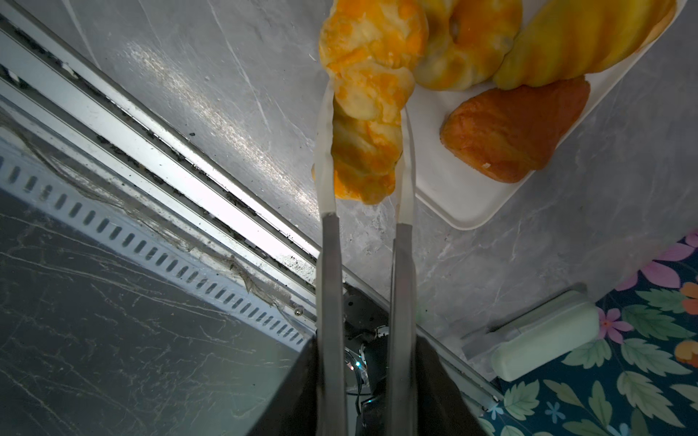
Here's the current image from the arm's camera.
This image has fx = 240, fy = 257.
Q: Give the sideways direction in the photo in which the white tray seen at (461, 194) must be moved to align with the gripper.
(A) right
(B) left
A: (B) left
Q: Would translating the gripper in the image's +x direction increase its horizontal distance from the brown pastry seen at (502, 132)?
(A) No
(B) Yes
A: (A) No
